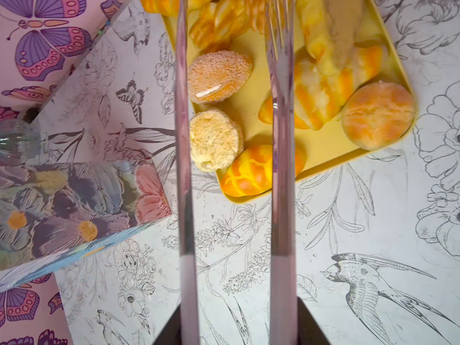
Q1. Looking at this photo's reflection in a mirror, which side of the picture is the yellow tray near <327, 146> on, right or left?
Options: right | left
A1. left

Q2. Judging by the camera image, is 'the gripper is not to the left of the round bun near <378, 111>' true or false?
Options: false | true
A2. false

